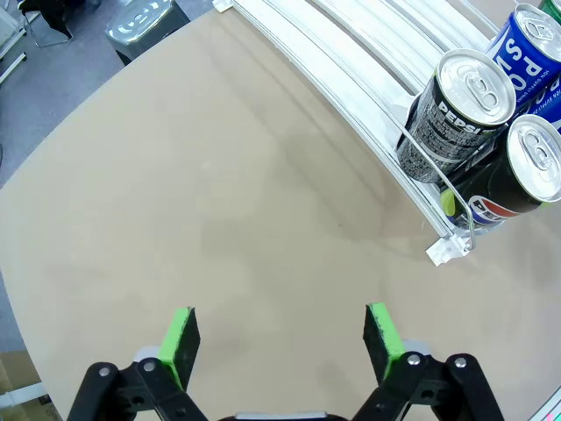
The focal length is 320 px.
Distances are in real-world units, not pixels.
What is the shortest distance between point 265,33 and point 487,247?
1.017 ft

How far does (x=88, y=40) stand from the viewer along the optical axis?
148.4 cm

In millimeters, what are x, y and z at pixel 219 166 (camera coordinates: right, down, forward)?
(-57, -43, 285)

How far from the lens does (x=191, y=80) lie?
30.7cm

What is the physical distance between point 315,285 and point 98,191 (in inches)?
9.48

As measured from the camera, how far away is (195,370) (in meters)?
0.254

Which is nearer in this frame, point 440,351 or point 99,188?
point 440,351

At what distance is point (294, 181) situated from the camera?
0.275 meters

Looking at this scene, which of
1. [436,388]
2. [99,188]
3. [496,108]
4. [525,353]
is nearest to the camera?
[436,388]

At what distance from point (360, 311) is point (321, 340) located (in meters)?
0.041

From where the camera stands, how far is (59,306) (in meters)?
0.279

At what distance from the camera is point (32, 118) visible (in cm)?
142.1

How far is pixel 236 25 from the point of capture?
0.315 metres

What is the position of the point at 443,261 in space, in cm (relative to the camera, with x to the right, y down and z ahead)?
(13.5, 4.1, 23.9)

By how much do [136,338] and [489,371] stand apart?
337mm

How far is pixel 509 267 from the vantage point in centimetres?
23.7

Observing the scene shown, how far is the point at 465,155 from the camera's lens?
0.181 meters

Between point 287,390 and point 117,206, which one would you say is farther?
point 117,206

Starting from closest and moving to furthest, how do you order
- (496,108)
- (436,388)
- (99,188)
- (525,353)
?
(436,388) < (496,108) < (525,353) < (99,188)

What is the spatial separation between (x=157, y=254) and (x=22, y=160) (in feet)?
5.896

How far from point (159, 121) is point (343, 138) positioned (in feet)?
0.613

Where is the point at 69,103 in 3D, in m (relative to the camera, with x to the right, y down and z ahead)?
(-1.173, -0.600, 1.396)
